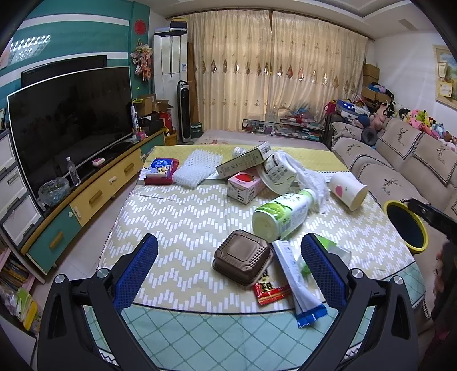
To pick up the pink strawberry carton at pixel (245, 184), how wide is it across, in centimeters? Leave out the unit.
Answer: 6.5
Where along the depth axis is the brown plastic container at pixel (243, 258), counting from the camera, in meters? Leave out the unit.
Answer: 0.213
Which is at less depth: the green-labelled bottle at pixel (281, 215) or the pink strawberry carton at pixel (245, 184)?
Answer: green-labelled bottle
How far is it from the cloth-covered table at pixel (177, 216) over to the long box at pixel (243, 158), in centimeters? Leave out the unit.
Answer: 18.1
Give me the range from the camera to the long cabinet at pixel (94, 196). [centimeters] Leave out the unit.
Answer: 116.9
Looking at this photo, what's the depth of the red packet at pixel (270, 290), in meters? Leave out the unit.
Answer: 0.202
